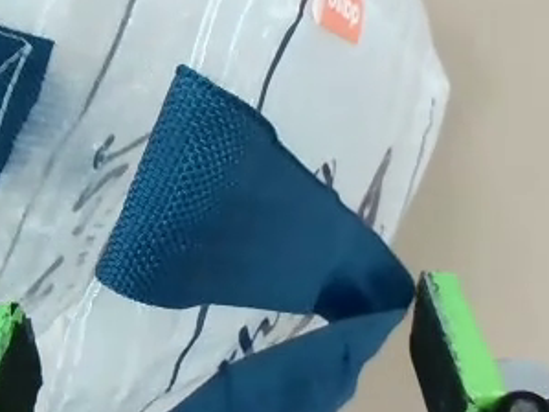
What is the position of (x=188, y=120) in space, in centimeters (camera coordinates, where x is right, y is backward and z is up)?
(-1.6, -11.9, 1.5)

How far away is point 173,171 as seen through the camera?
0.12 metres

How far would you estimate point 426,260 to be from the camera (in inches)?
15.59

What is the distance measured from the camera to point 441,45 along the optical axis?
1.212 feet

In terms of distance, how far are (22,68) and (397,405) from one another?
1.185 feet

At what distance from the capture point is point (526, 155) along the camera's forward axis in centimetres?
37.9

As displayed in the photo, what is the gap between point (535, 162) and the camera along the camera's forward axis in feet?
1.24

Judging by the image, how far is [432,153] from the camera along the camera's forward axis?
0.38 meters

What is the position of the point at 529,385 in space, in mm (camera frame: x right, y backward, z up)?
(42, -101, -29)

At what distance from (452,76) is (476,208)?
0.259 ft

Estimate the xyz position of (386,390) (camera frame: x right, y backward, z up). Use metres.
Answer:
(0.075, -0.416, -0.119)

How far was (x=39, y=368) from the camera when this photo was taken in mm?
125

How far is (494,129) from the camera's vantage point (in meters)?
0.38

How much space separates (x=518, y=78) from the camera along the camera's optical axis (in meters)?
0.37
